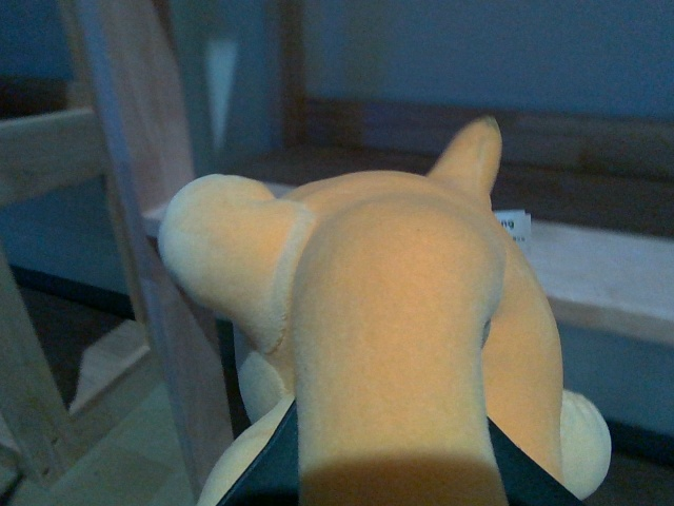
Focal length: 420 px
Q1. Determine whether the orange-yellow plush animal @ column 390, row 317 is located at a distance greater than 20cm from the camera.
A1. no

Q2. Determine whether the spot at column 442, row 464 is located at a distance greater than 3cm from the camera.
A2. yes

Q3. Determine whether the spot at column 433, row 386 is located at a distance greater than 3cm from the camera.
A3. yes

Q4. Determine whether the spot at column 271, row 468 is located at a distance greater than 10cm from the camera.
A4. no

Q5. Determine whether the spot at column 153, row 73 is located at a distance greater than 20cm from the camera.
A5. yes

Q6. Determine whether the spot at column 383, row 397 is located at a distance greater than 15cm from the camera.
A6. no

